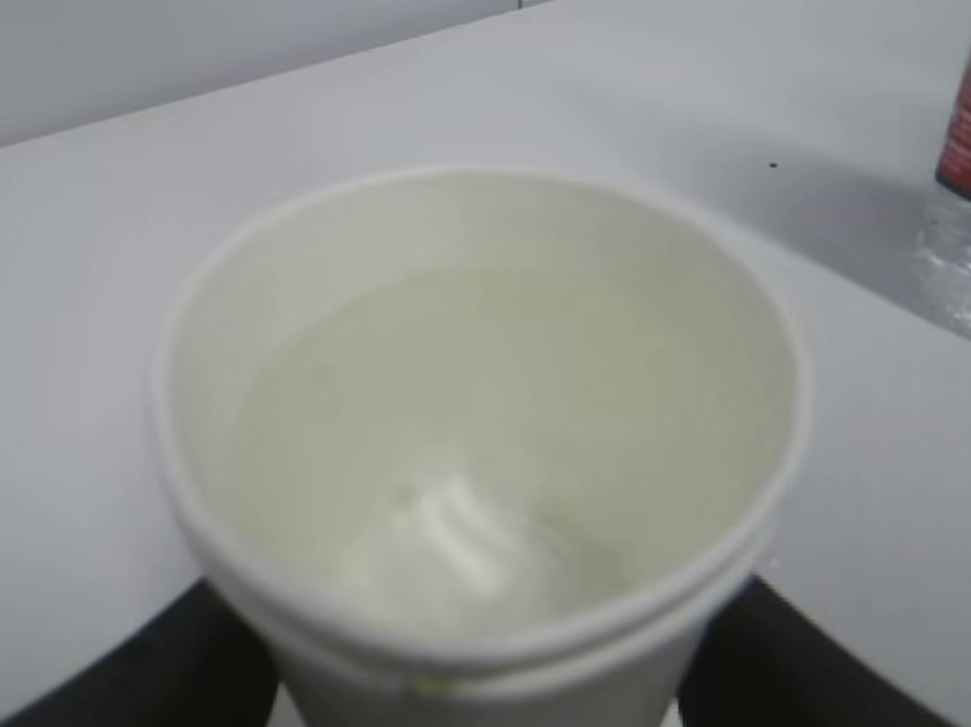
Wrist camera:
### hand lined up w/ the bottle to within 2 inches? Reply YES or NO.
NO.

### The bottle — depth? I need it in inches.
7.8 inches.

